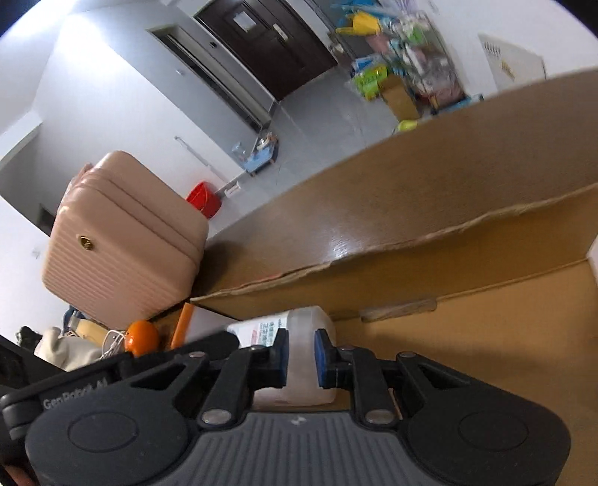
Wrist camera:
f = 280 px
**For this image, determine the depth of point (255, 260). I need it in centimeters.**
32.9 centimeters

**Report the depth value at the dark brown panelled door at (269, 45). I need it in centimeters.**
305.8 centimeters

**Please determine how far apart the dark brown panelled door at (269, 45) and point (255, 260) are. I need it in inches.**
168.3 inches

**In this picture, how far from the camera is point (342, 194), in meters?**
0.291 meters

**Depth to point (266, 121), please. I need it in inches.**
130.6 inches

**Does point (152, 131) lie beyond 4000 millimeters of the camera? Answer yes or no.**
no

